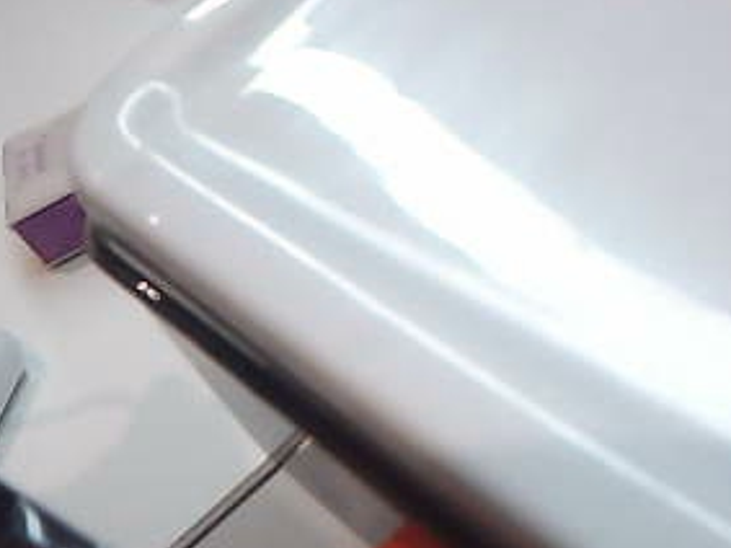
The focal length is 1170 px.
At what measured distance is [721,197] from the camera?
89mm

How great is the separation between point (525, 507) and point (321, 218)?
1.55 inches

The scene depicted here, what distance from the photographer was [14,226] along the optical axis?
410mm

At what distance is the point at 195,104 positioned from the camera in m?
0.129

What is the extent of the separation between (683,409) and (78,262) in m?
0.368

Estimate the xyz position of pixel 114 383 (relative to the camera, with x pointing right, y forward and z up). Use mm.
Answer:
(-78, 367, -34)

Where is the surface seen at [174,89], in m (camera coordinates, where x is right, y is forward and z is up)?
(-0.021, 0.133, 0.021)

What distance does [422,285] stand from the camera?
0.095 meters

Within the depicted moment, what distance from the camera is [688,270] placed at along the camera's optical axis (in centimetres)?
8.6

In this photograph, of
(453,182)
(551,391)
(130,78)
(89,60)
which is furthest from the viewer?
(89,60)

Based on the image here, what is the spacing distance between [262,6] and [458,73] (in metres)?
0.034

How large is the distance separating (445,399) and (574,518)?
0.015 m

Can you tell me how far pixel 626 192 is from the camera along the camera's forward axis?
0.094 m

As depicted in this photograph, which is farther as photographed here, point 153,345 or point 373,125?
point 153,345

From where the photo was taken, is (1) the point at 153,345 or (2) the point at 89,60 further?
(2) the point at 89,60

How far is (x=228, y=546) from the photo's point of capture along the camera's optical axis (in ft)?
0.985

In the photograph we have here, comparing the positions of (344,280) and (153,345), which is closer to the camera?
(344,280)

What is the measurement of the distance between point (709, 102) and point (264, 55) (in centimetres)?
5.3

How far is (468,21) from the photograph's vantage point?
0.121 meters

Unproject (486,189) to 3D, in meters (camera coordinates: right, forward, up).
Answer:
(0.010, 0.101, 0.007)

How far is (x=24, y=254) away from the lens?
1.449ft

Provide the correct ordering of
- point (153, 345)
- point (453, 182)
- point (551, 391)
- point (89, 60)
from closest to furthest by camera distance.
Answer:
1. point (551, 391)
2. point (453, 182)
3. point (153, 345)
4. point (89, 60)
